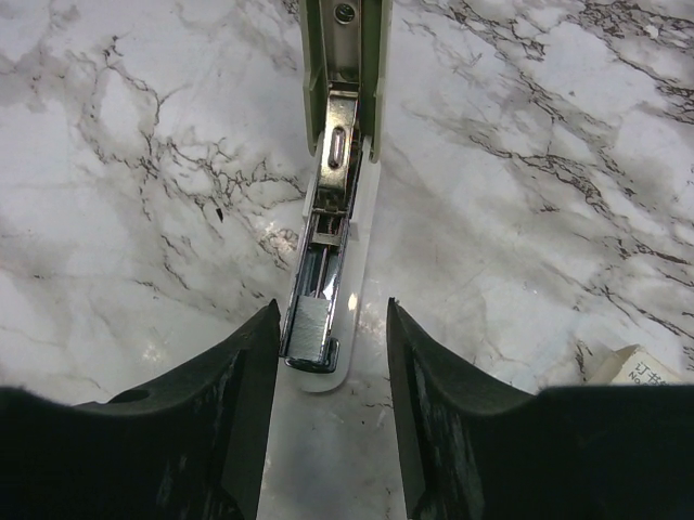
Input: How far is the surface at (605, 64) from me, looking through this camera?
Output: About 20.3 centimetres.
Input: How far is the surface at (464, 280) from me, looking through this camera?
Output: About 17.8 centimetres.
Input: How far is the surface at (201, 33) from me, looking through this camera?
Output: About 22.6 centimetres.
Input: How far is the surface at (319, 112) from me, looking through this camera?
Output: About 16.0 centimetres.
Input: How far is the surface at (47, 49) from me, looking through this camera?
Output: About 23.0 centimetres.
